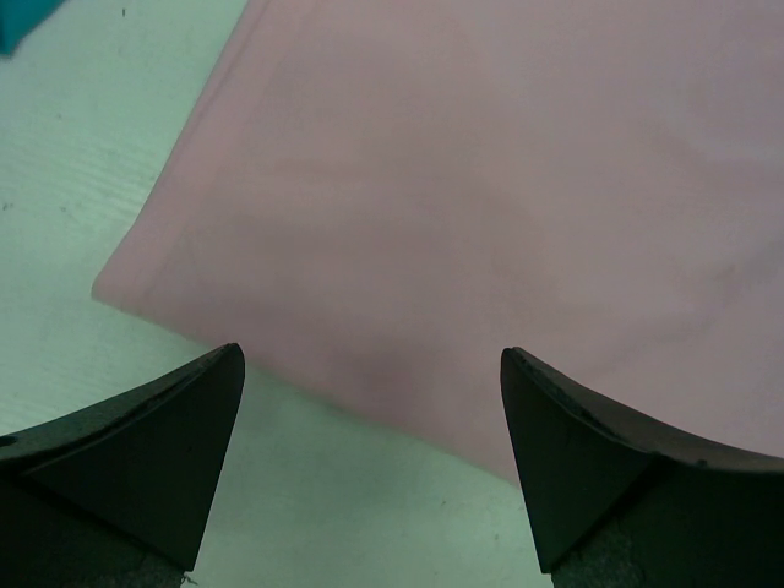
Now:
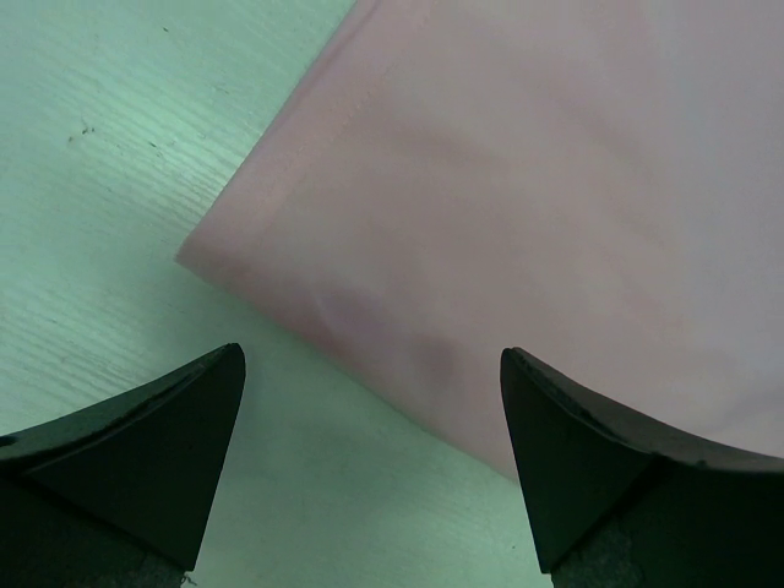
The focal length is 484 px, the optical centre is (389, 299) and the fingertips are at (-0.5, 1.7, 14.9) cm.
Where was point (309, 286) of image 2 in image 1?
[218, 305]
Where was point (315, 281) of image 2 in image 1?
[223, 300]
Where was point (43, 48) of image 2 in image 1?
out of view
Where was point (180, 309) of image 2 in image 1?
[109, 341]
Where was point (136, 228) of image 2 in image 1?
[58, 277]
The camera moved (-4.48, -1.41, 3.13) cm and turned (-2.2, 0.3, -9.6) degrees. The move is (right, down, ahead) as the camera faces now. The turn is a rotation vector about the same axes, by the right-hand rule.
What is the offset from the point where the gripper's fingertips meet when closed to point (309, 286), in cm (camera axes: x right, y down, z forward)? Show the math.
In image 1: (218, 305)
Lens distortion: small
Without the rotation = (218, 305) rotated by (2.2, -0.3, 9.6) degrees = (218, 258)
Parallax in x = 218 - 309 = -91 px
Pixels from centre = 218 - 389 = -171 px
Depth = (focal length * move right - pixels from centre * move ahead) / parallax = (484 * (-4.48) - (-171) * 3.13) / (-91) = (-2168.32 - (-535.23)) / (-91) = -1633.09 / (-91) = 17.9 cm
Right of the camera = (x - centre x) * depth / focal length = (309 - 389) * 17.9 / 484 = -3.0 cm
Down from the camera = (y - centre y) * depth / focal length = (286 - 299) * 17.9 / 484 = -0.5 cm
From the fingertips = (right, down, depth) - fingertips = (-3.0, -0.5, 17.9) - (-0.5, 1.7, 14.9) = (-2.5, -2.2, 3.0) cm
Between the fingers? no
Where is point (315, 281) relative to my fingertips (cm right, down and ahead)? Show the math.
In image 1: (223, 300)
Lens distortion: small
Without the rotation = (223, 300) rotated by (2.2, -0.3, 9.6) degrees = (224, 253)
Parallax in x = 224 - 315 = -91 px
Pixels from centre = 224 - 389 = -165 px
Depth = (focal length * move right - pixels from centre * move ahead) / parallax = (484 * (-4.48) - (-165) * 3.13) / (-91) = (-2168.32 - (-516.45)) / (-91) = -1651.87 / (-91) = 18.2 cm
Right of the camera = (x - centre x) * depth / focal length = (315 - 389) * 18.2 / 484 = -2.8 cm
Down from the camera = (y - centre y) * depth / focal length = (281 - 299) * 18.2 / 484 = -0.7 cm
From the fingertips = (right, down, depth) - fingertips = (-2.8, -0.7, 18.2) - (-0.5, 1.7, 14.9) = (-2.3, -2.4, 3.3) cm
Between the fingers? no
